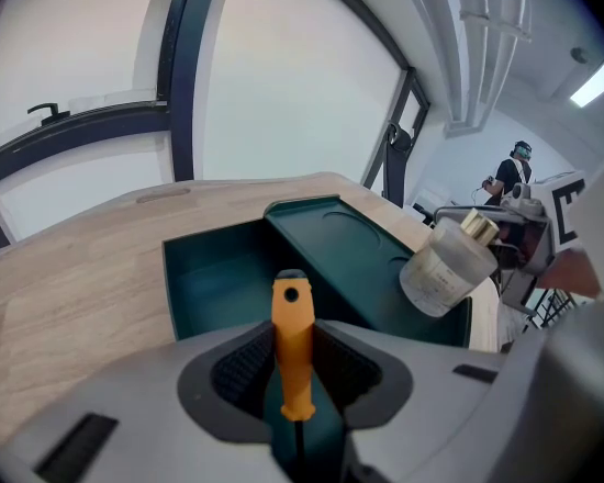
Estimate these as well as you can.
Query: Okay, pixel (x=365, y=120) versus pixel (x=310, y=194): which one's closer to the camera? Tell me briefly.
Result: Pixel (x=310, y=194) is closest.
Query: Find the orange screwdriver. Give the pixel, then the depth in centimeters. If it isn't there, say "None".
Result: (x=291, y=340), 10.0 cm
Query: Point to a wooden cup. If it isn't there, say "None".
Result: None
